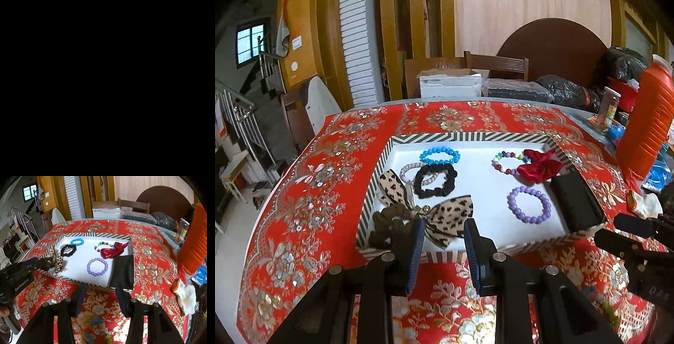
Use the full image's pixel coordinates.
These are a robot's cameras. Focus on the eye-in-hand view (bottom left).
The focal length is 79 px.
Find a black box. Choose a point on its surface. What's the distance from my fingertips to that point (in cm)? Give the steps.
Where the fingertips would meet: pixel (100, 286), depth ~ 12.9 cm
Black box: pixel (123, 271), depth ~ 18.5 cm
Forward = object depth - fingertip depth = 18.5 - 12.9 = 5.6 cm
Right of the fingertips ~ 5.5 cm
Down from the fingertips ~ -1.9 cm
Straight-line distance = sqrt(forward**2 + right**2 + down**2) = sqrt(5.6**2 + 5.5**2 + (-1.9)**2) = 8.1 cm
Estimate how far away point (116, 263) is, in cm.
21.2
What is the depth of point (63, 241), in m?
0.370
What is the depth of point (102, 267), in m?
0.244
